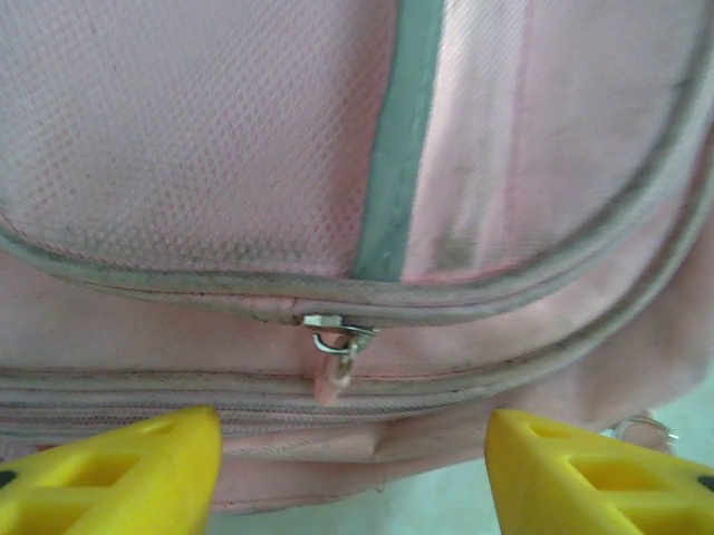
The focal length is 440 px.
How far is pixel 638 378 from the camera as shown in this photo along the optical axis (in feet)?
0.369

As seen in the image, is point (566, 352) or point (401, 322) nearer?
point (401, 322)

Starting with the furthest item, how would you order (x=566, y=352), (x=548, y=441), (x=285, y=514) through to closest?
(x=285, y=514) > (x=566, y=352) > (x=548, y=441)

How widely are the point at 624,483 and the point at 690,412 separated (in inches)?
4.57

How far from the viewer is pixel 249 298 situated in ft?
0.277

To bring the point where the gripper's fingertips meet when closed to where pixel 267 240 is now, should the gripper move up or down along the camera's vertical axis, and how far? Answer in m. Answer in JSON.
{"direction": "up", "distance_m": 0.040}

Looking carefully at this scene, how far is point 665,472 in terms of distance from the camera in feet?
0.215

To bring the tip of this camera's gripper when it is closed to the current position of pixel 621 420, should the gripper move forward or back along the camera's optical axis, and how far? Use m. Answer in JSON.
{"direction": "forward", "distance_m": 0.021}

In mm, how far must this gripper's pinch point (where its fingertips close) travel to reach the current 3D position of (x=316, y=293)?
33

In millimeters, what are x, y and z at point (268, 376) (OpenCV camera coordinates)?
(-21, 27, 114)

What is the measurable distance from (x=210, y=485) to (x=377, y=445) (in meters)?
0.051

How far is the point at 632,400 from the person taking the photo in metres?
0.112

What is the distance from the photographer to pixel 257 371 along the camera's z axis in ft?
0.372

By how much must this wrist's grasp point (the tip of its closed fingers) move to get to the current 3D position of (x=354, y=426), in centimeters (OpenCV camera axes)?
(0.0, 0.8, 2.7)

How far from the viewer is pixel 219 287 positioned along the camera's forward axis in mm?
85

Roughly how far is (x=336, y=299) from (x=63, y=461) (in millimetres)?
51

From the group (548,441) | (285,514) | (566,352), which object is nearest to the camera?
(548,441)

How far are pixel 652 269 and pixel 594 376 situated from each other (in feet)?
0.103

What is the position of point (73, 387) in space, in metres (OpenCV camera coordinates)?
(-0.072, 0.030, 0.113)

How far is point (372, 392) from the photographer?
11.3 cm

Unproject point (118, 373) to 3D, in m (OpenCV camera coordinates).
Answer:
(-0.060, 0.027, 0.113)

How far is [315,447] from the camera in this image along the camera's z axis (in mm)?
122

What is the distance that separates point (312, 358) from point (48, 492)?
59 millimetres

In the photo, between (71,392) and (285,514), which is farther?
(285,514)

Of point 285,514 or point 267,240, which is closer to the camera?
point 267,240

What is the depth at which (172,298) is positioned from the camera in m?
0.087
